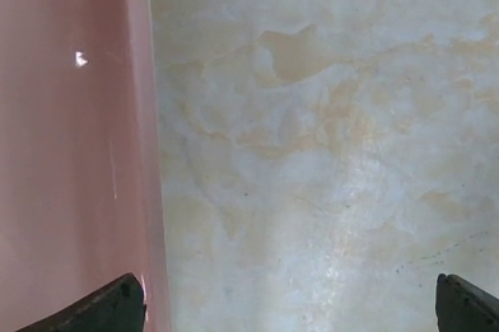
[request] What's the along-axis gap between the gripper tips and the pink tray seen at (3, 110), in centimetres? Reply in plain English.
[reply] The remaining forward travel before the fingers are even with the pink tray seen at (3, 110) is 11.6 cm.
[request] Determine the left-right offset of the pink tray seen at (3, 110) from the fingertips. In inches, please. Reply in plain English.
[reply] The side offset from the fingertips to the pink tray seen at (3, 110) works out to 5.6 in to the left.
